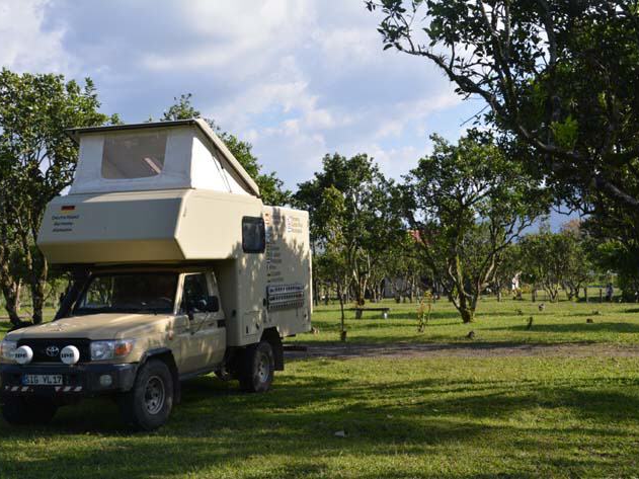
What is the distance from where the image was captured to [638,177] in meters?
13.2

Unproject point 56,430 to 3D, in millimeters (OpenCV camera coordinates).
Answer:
(-3574, 2598, 9109)

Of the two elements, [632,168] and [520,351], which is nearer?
[632,168]

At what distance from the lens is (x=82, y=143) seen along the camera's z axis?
1076 cm

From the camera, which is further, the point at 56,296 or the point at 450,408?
the point at 56,296

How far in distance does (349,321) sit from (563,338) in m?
13.1

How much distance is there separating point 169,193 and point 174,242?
0.85m

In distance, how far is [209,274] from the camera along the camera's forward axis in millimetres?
10758

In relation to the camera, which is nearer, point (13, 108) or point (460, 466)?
point (460, 466)

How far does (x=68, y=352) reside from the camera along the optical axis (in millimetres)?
8534

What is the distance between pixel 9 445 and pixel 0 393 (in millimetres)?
934

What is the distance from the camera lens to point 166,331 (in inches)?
371

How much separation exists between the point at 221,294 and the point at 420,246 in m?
20.0

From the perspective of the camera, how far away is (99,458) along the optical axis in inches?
294

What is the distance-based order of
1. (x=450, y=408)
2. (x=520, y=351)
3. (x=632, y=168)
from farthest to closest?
(x=520, y=351) → (x=632, y=168) → (x=450, y=408)

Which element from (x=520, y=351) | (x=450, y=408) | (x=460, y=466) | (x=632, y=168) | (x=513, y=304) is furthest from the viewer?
(x=513, y=304)

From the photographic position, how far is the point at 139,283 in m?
10.1

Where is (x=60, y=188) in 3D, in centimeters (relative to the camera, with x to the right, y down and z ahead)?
(-866, -169, 2242)

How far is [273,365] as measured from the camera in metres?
12.6

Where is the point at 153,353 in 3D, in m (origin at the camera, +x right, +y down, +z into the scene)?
(-2.22, 1.53, 8.99)

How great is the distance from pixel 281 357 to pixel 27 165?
1342 cm

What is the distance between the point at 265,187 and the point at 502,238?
1084 centimetres

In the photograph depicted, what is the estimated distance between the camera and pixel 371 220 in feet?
107
